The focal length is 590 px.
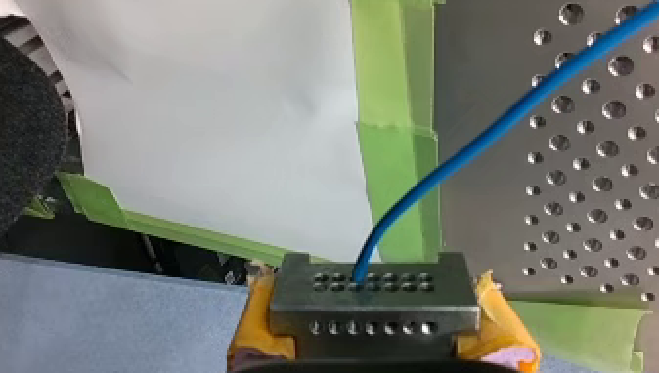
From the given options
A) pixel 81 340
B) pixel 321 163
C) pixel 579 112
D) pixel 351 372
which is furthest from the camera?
pixel 81 340

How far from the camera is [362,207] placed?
356 millimetres

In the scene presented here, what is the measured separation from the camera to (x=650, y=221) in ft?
0.894

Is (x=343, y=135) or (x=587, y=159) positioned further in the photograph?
(x=343, y=135)

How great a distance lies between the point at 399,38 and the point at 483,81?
4.2 centimetres

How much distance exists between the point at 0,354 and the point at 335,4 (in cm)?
51.5

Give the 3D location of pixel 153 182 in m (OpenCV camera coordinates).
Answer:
(-0.133, -0.003, 0.456)

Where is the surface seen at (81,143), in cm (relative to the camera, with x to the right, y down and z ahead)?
(-19.5, -3.3, 47.9)

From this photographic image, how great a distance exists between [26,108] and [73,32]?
6.8 cm

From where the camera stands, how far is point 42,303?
0.524 m

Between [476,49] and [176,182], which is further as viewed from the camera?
[176,182]

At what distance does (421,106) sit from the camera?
0.937 ft

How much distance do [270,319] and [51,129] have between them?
1.239 feet

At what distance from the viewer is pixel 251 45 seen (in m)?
0.315

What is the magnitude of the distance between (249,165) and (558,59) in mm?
207

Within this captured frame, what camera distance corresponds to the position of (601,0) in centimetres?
21.7

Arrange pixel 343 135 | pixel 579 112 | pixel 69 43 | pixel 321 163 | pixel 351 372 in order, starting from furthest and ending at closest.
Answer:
pixel 69 43, pixel 321 163, pixel 343 135, pixel 579 112, pixel 351 372

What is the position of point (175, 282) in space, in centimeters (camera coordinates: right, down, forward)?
(-11.8, 7.4, 45.7)

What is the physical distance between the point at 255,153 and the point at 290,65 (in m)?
0.079

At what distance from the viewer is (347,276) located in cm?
12.3

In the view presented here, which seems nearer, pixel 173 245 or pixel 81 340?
pixel 81 340

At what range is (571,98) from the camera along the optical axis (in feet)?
0.810

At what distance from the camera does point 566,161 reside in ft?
0.878
